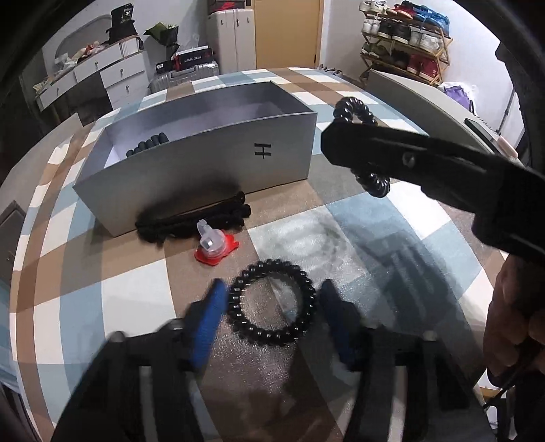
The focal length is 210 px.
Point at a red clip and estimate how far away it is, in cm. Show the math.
Position in the image: (215, 250)
Edges: (202, 263), (220, 229)
Size in pixels = √((220 - 202)² + (263 - 229)²) = 38 px
Actual size ≈ 2.5 cm
Distance = focal length × actual size / size in pixels = 210 × 2.5 / 38 = 13.8 cm
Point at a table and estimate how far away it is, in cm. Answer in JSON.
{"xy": [392, 244], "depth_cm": 14.2}
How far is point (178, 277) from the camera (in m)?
0.13
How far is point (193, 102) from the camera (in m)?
0.17
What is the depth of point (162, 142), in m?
0.15
